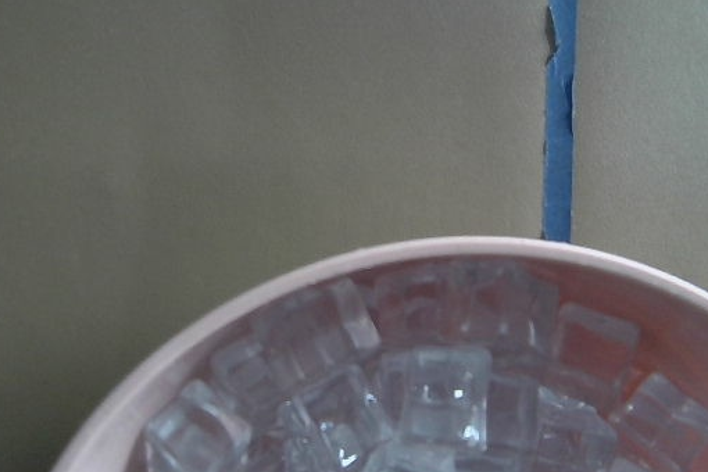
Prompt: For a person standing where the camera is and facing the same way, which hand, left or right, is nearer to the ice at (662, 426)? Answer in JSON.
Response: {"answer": "right"}

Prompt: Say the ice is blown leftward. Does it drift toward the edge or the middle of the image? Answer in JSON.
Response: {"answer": "the middle"}

